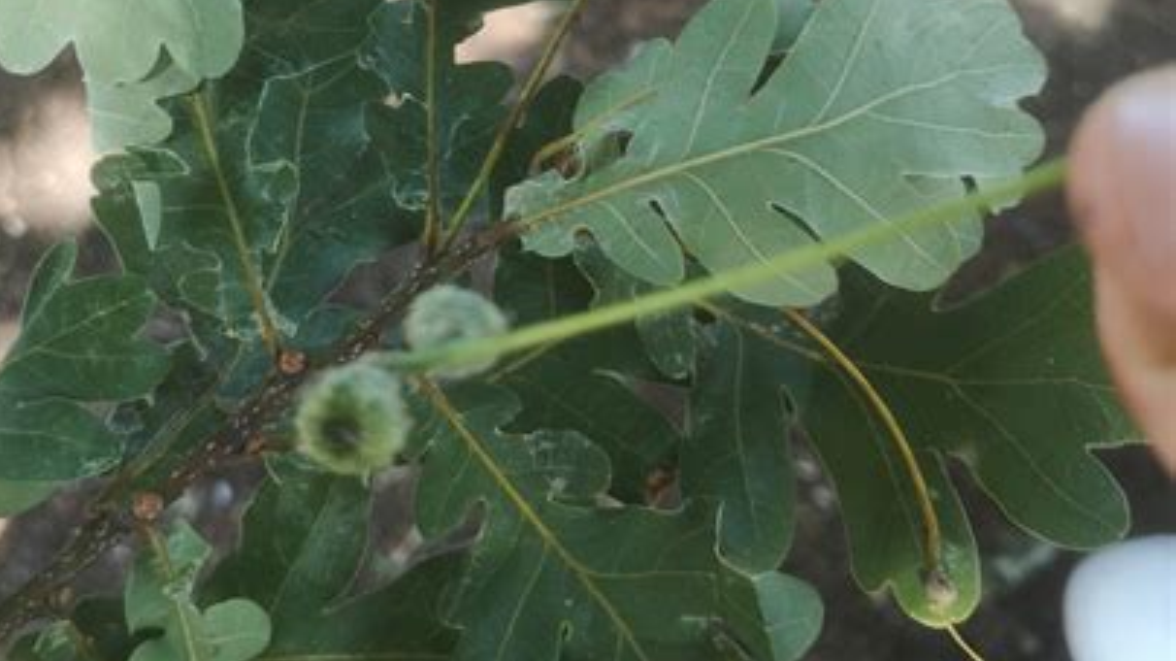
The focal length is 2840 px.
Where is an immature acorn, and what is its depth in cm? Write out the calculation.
Location: (353, 420)
Edges: (295, 438), (403, 403)
Span in pixels = √((403 − 295)² + (438 − 403)²) = 114 px
Physical span ≈ 1.5 cm
Distance = focal length × physical span ÷ span in pixels = 2840 × 1.5 ÷ 114 = 37.4 cm
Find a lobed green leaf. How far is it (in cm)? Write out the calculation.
Location: (804, 129)
Edges: (525, 240), (1031, 48)
Span in pixels = √((1031 − 525)² + (240 − 48)²) = 541 px
Physical span ≈ 8.3 cm
Distance = focal length × physical span ÷ span in pixels = 2840 × 8.3 ÷ 541 = 43.6 cm
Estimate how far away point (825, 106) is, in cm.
43.2
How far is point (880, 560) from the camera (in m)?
0.475
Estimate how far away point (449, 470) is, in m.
0.458
